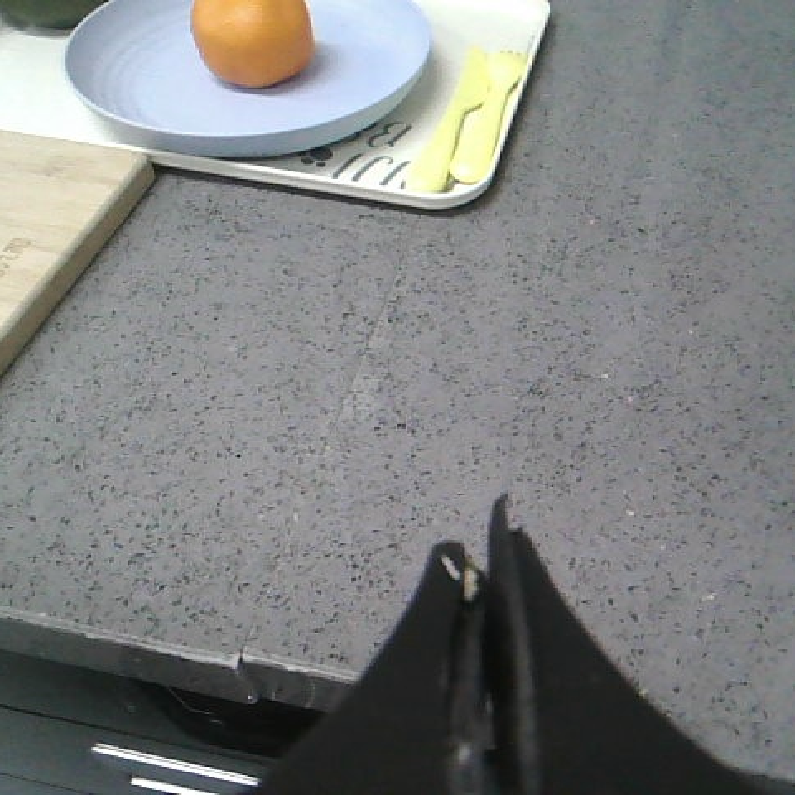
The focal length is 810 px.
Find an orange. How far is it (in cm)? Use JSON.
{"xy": [254, 42], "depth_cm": 48.5}
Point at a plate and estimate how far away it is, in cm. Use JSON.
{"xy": [136, 70], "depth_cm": 53.8}
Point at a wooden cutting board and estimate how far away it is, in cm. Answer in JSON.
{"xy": [33, 202], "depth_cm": 43.9}
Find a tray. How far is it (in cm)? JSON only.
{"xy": [4, 73], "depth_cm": 54.7}
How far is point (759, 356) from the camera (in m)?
0.389
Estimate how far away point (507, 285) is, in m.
0.418
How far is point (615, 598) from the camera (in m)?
0.307
